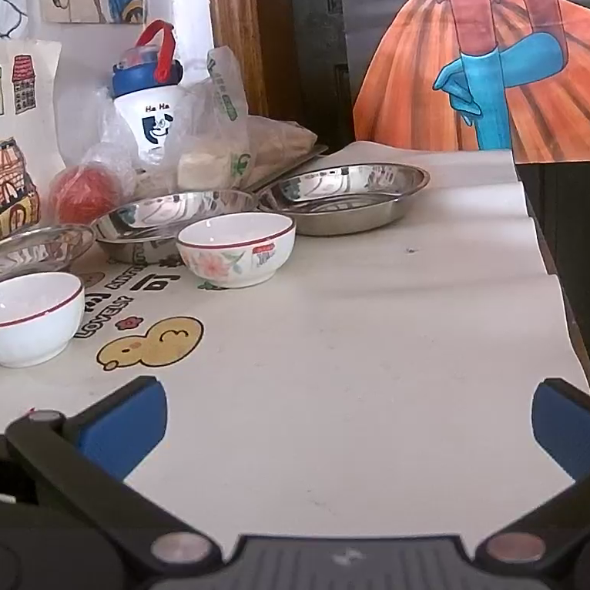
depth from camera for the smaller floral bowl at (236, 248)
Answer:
37.1 cm
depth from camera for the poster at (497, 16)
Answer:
99.0 cm
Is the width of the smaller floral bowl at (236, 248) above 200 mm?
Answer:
no
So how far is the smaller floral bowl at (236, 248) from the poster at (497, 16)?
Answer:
83.3 cm
